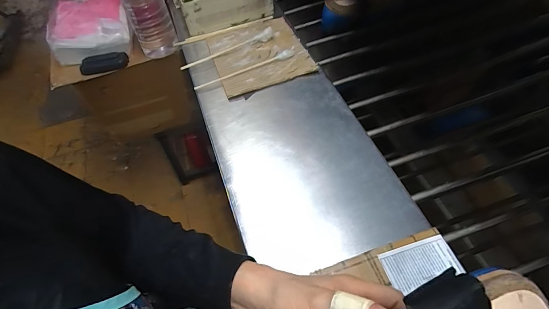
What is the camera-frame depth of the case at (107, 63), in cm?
75.5
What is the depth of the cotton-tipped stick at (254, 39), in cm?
60.4
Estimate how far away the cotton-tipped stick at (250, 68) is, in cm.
57.6
